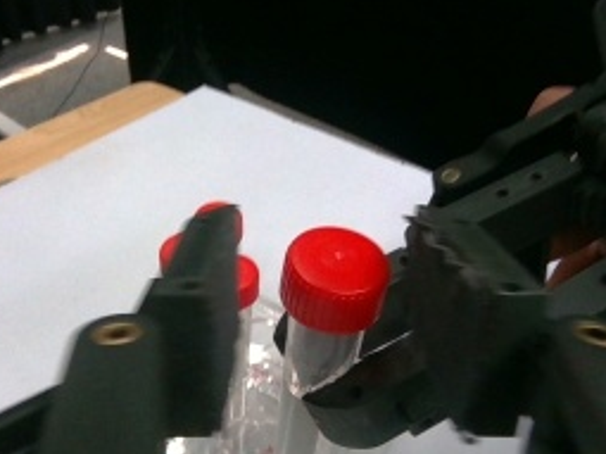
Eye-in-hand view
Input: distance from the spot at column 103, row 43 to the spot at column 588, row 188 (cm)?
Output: 238.7
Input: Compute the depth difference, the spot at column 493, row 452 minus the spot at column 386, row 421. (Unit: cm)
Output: 15.9
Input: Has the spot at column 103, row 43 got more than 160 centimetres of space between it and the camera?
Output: yes
